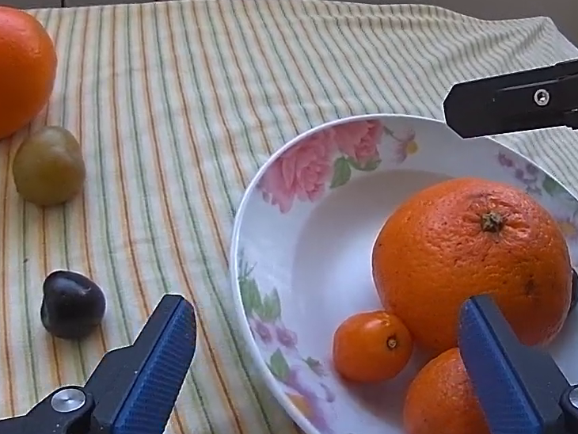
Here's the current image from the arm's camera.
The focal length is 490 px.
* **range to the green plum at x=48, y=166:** 171 mm
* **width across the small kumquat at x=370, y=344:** 27 mm
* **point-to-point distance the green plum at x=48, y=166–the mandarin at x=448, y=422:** 168 mm
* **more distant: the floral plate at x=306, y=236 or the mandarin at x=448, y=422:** the floral plate
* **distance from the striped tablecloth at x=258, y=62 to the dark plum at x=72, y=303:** 195 mm
